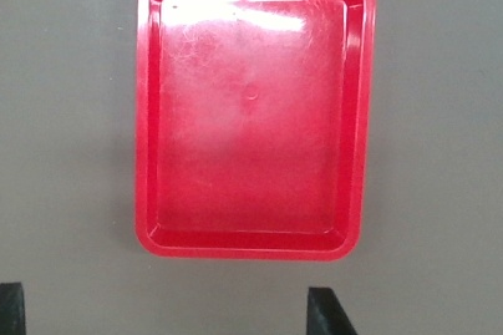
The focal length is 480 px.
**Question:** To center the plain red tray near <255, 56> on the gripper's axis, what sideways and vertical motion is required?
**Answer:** right: 7.7 cm / up: 8.8 cm

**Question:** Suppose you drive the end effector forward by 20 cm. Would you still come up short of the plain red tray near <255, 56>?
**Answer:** yes

